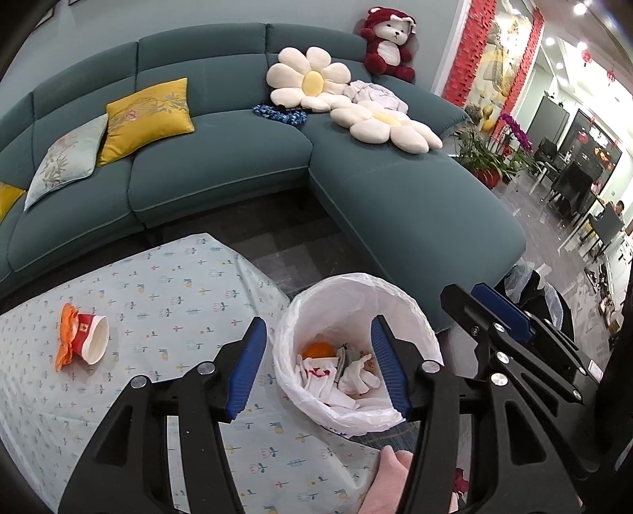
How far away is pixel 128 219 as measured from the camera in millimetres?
649

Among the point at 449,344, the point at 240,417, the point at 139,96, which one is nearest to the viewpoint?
the point at 240,417

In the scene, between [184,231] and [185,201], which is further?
[184,231]

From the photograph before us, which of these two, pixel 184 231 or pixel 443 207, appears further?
pixel 184 231

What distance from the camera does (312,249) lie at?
1.050 meters

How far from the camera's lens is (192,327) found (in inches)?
13.15

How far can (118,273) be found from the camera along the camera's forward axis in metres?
0.359

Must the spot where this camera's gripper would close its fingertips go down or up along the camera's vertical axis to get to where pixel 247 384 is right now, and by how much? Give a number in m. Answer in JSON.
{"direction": "down", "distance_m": 0.018}

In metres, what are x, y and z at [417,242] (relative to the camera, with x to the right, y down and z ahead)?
(0.261, -0.039, 0.600)

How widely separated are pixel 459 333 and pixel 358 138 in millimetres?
760

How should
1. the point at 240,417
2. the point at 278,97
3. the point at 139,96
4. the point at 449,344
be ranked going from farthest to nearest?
the point at 278,97
the point at 139,96
the point at 449,344
the point at 240,417

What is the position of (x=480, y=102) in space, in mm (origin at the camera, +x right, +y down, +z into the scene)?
(1428, -1352, 1454)

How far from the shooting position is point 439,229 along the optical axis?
0.628m

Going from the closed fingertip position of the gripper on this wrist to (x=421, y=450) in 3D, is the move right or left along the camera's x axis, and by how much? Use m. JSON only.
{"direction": "right", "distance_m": 0.028}

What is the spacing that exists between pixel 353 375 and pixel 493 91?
251.1 centimetres

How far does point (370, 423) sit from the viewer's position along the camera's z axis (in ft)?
0.836

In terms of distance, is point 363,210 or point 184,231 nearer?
point 363,210

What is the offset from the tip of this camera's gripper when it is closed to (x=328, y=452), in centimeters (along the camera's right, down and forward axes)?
(1.6, 23.2, 12.3)

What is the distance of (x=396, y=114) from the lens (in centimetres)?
101.5

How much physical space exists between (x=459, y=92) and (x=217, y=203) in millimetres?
1819

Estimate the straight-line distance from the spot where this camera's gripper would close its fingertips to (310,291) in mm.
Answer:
245

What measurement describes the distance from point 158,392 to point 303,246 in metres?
0.992

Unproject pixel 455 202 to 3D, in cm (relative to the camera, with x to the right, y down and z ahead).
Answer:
(46.7, -18.6, 72.0)

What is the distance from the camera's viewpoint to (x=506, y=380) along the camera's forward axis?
0.200ft

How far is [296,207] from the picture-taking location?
1.194 metres

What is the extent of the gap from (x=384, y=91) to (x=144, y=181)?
4.498 feet

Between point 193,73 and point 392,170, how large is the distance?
1071 millimetres
